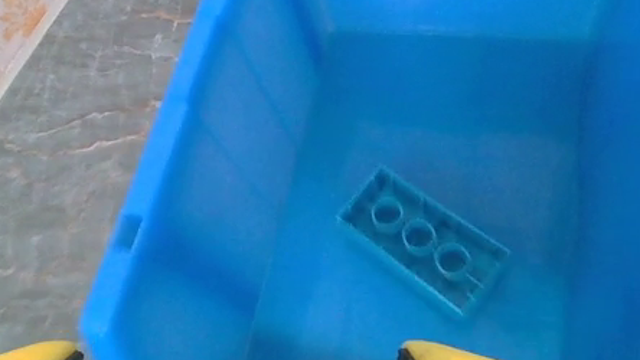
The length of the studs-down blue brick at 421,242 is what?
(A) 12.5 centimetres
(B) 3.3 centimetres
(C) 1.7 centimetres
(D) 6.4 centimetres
D
